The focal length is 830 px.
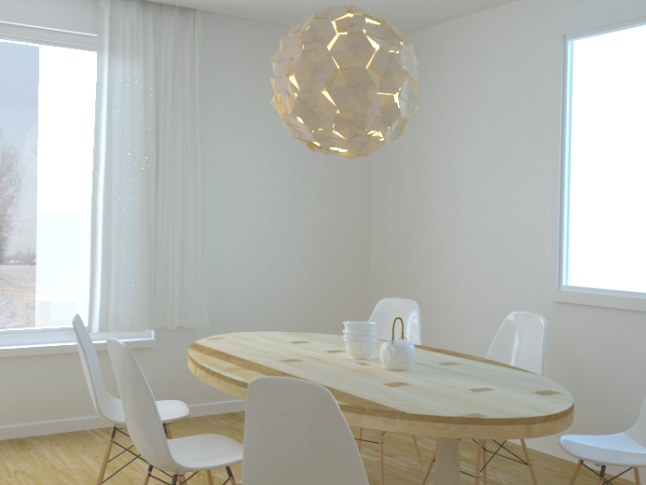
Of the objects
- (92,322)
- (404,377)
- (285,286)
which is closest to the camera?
(404,377)

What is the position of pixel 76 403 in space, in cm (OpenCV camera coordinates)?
(-152, 100, 521)

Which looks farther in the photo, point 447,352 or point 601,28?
point 601,28

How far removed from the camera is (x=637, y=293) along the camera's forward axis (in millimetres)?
4197

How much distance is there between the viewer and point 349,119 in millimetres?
3233

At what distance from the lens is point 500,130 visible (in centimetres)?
511

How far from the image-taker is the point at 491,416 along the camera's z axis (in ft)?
8.33

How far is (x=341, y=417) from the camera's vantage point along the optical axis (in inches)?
85.3

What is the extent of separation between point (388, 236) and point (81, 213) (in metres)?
2.18

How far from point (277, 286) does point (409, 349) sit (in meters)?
2.69

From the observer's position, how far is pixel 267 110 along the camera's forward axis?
5835 mm

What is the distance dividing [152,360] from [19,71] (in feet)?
6.50

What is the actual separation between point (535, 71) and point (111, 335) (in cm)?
312

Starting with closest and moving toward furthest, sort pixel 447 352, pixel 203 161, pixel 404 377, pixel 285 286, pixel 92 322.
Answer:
pixel 404 377, pixel 447 352, pixel 92 322, pixel 203 161, pixel 285 286

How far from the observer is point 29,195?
512cm

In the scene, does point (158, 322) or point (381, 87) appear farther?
point (158, 322)

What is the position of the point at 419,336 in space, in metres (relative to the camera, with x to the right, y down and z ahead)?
(0.53, 0.51, 4.51)

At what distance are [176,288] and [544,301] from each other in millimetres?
2328

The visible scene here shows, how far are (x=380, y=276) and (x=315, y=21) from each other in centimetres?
319

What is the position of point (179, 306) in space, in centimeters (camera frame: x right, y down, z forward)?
(-93, 41, 541)

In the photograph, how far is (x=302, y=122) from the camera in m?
3.35

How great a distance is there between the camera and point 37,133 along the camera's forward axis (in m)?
5.13

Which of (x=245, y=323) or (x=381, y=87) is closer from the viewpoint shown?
(x=381, y=87)
